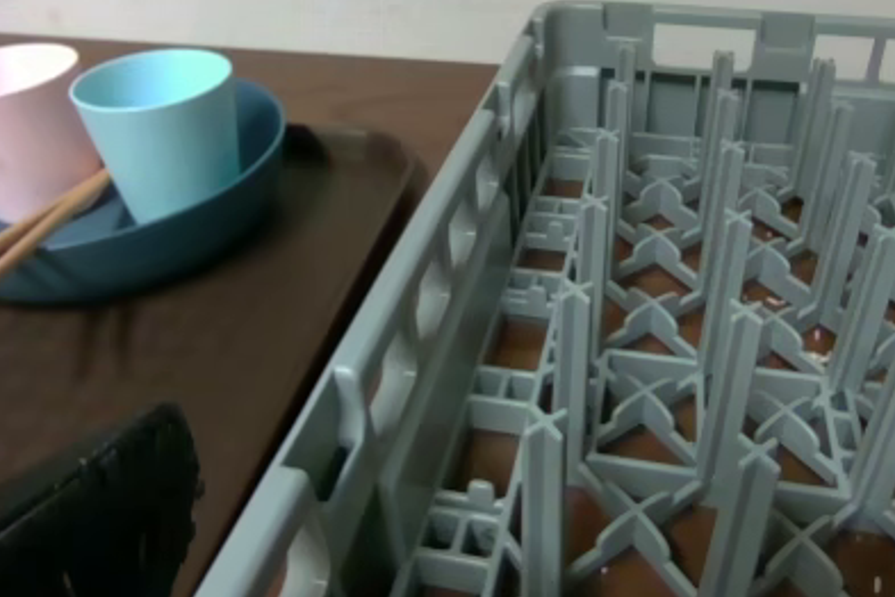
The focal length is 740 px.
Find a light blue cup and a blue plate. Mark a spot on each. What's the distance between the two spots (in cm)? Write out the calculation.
Light blue cup: pixel (160, 117), depth: about 35.1 cm
Blue plate: pixel (108, 256), depth: about 33.4 cm
Gap in the image plane: about 6.7 cm
Depth gap = 35.1 - 33.4 = 1.7 cm
Total distance = sqrt(gap in the image plane^2 + depth gap^2) = sqrt(6.7^2 + 1.7^2) = 6.9 cm
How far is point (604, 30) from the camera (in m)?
0.463
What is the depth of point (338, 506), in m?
0.187
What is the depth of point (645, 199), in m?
0.427
